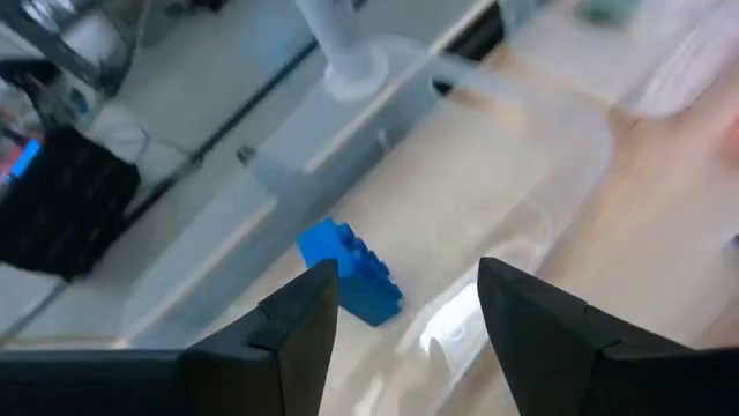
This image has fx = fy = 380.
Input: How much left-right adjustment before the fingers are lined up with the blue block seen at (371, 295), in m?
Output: Left: 0.011 meters.
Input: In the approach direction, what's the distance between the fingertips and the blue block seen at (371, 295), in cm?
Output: About 6.3 centimeters.
